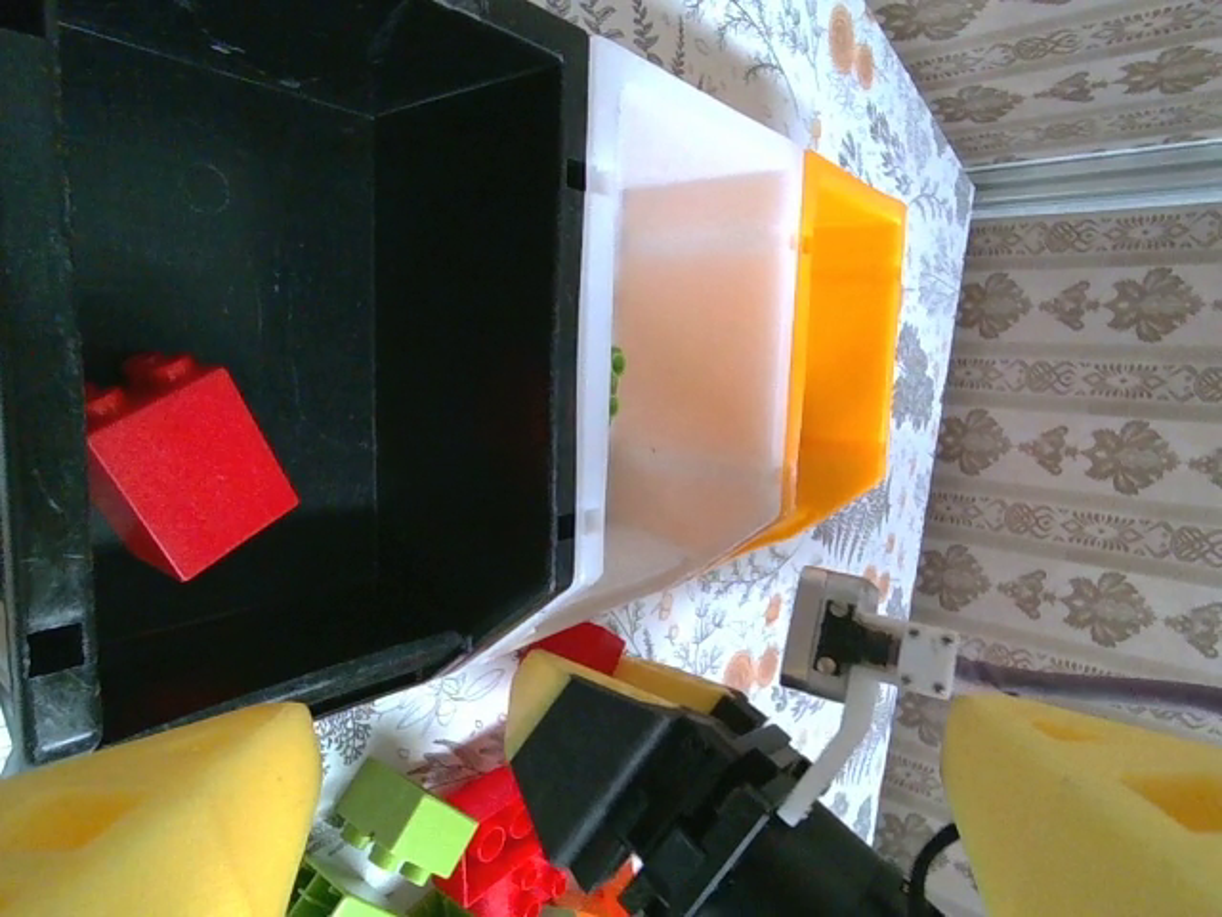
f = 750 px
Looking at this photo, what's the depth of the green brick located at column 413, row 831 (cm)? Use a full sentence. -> The z-distance from the camera to the green brick located at column 413, row 831 is 23.0 cm.
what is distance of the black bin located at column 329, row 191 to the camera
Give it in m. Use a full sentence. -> Relative to the camera, the black bin located at column 329, row 191 sits at a depth of 0.214 m.
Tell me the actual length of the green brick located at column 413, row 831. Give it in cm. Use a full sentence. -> Along its longest axis, the green brick located at column 413, row 831 measures 4.4 cm.
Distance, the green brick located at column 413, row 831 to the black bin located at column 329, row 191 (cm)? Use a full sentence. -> Taking depth into account, the green brick located at column 413, row 831 and the black bin located at column 329, row 191 are 19.5 cm apart.
